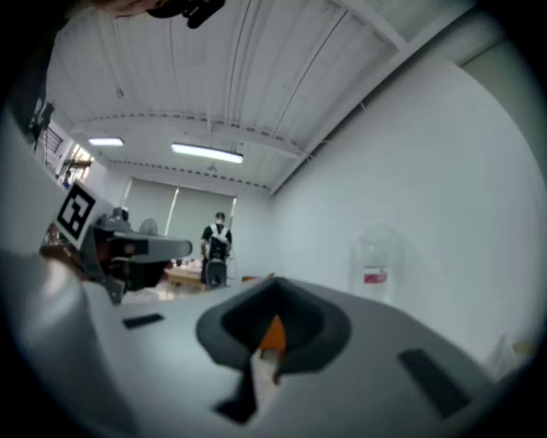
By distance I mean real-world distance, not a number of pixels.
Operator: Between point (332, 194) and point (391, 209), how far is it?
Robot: Roughly 74 centimetres
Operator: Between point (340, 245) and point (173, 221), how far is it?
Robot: Roughly 372 centimetres
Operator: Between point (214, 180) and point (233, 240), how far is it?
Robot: Roughly 172 centimetres
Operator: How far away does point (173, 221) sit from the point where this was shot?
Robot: Roughly 278 centimetres
